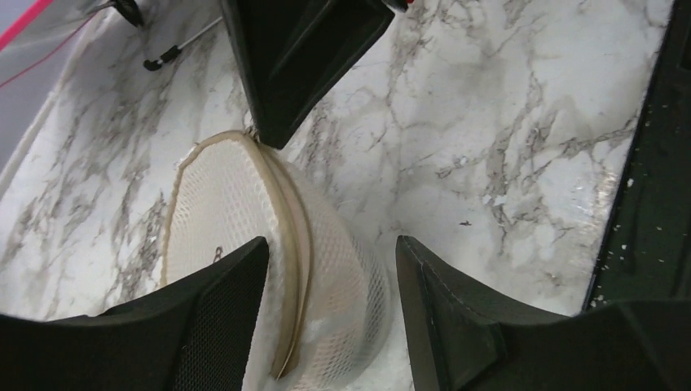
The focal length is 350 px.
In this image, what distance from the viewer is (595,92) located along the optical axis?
27.9 centimetres

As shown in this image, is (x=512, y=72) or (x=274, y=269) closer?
(x=274, y=269)

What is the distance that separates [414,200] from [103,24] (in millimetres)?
566

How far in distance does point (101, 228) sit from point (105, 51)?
279 mm

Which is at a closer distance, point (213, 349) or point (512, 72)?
point (213, 349)

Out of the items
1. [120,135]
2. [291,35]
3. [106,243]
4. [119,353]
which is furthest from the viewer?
[120,135]

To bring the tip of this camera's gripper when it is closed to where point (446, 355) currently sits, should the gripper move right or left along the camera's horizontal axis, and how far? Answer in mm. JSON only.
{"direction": "right", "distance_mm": 28}

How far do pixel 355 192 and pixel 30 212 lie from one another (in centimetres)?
46.4

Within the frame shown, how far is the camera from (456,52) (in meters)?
0.33

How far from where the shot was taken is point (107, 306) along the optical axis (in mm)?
385

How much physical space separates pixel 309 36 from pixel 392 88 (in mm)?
210

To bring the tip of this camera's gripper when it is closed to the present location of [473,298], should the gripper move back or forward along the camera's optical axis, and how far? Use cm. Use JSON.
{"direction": "back", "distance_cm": 6.8}

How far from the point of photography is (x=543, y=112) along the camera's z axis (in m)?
0.29

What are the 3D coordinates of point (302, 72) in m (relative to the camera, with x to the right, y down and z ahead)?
(-0.020, -0.055, 0.154)

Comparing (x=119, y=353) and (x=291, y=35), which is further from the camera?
(x=291, y=35)

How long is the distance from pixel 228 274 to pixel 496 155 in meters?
0.25

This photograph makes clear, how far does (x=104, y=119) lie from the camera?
474 mm

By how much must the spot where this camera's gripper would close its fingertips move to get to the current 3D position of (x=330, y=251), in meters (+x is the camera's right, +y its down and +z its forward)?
(-0.001, 0.005, 0.010)

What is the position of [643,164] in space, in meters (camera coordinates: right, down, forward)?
(0.215, -0.026, 0.254)

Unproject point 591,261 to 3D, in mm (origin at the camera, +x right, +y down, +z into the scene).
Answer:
(174, 44, 250)

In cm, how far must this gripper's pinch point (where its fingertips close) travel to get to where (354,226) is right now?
16.7

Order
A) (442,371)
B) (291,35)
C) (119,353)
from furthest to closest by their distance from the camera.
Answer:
(291,35) → (442,371) → (119,353)

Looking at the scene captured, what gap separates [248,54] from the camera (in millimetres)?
139

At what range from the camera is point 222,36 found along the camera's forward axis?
44.1 cm

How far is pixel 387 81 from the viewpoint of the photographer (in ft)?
1.13

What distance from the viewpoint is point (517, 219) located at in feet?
0.90
